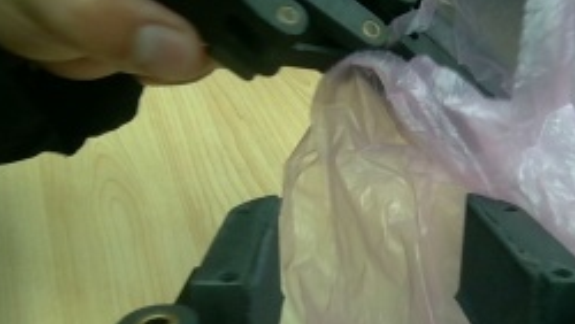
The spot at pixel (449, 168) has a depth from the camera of 10.0 cm.
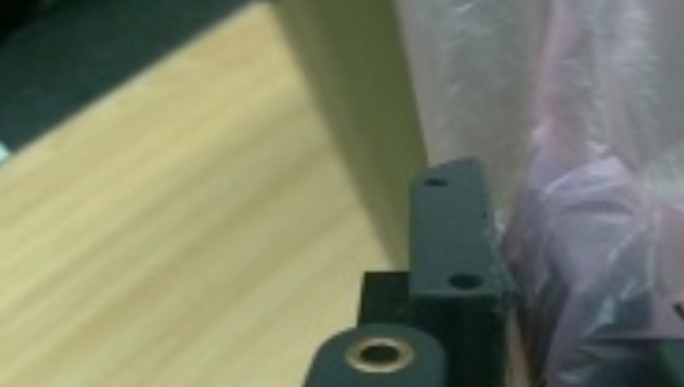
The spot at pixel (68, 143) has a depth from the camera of 44.3 cm.
